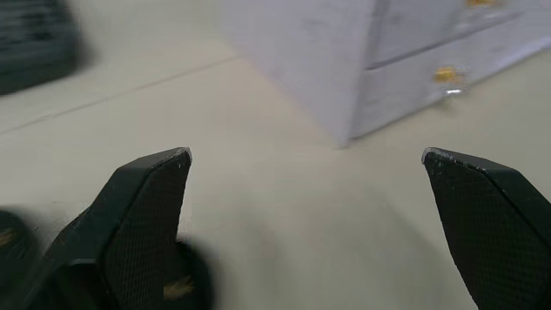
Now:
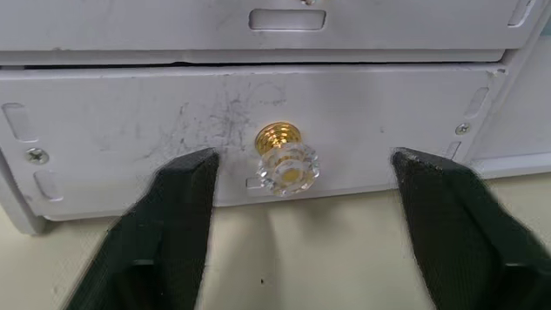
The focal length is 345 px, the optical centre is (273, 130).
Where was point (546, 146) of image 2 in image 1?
[513, 51]
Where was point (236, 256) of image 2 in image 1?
[432, 130]
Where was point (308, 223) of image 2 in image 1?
[445, 111]
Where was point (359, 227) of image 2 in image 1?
[464, 106]
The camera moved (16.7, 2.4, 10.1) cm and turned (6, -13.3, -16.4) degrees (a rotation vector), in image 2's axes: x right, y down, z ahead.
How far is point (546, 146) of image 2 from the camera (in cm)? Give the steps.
In image 1: (513, 51)
Lens distortion: too large to triangulate
Estimated depth ≈ 14.4 cm
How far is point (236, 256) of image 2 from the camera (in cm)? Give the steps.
In image 1: (432, 130)
Lens distortion: small
With the camera's turn undone = (432, 130) rotated by (-6, 13.3, 16.4) degrees = (531, 234)
Parallax in x = 531 − 236 = 295 px
Pixels from centre = 531 − 273 = 258 px
Depth = (focal length × move right − pixels from centre × move ahead) / parallax = (345 × 16.7 − 258 × 10.1) / 295 = (5761.5 − 2605.8) / 295 = 3155.7 / 295 = 10.7 cm
